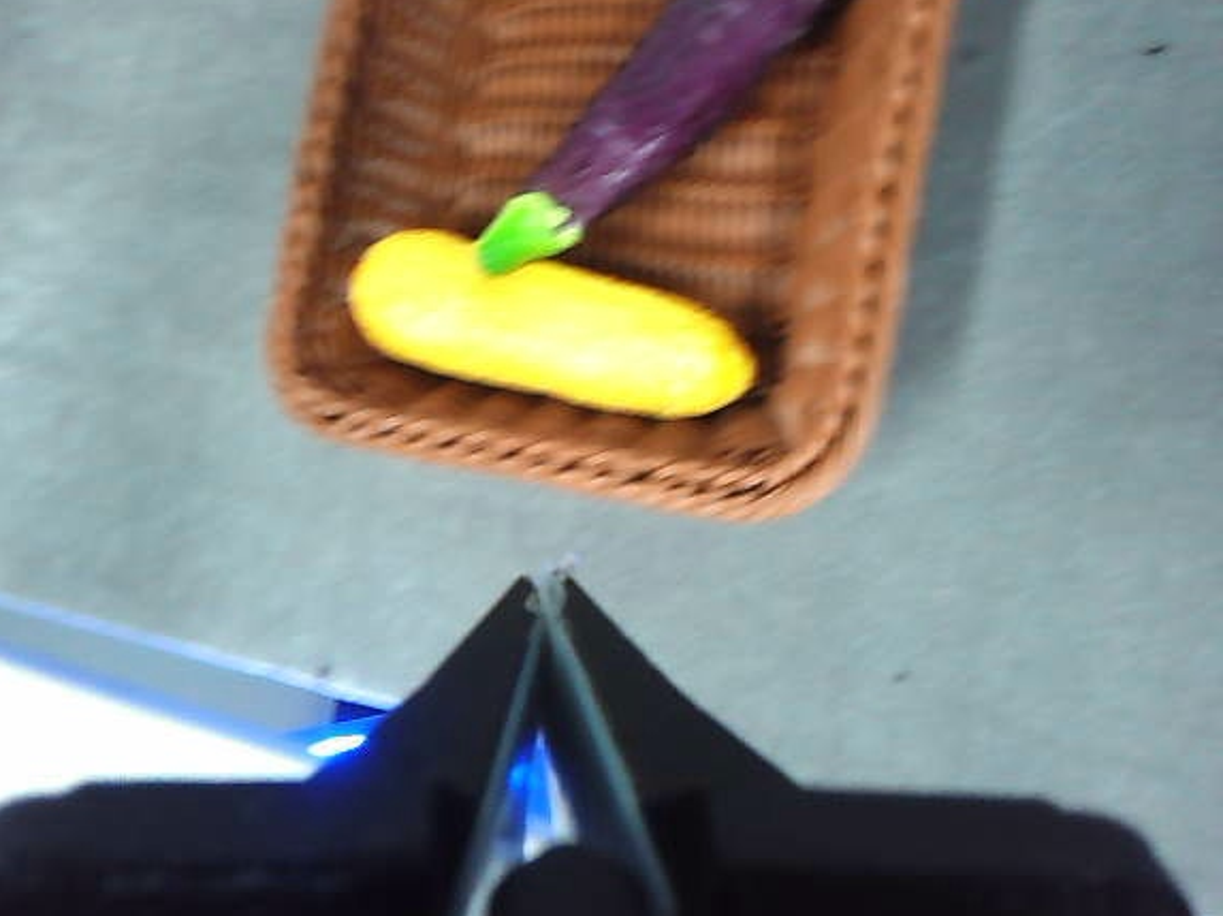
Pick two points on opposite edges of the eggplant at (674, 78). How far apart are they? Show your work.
Actual size ≈ 3.4 cm
Edge pixels: (637, 49), (724, 117)
Apparent size = √((724 - 637)² + (117 - 49)²) = 110 px
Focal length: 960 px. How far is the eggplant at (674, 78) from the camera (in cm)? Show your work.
Distance = focal length · actual size / apparent size = 960 · 3.4 / 110 = 29.7 cm
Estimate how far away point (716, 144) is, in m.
0.328
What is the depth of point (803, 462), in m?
0.258
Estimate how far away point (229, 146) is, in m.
0.404
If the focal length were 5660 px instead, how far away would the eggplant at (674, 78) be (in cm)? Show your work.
Distance = focal length · actual size / apparent size = 5660 · 3.4 / 110 = 174.9 cm
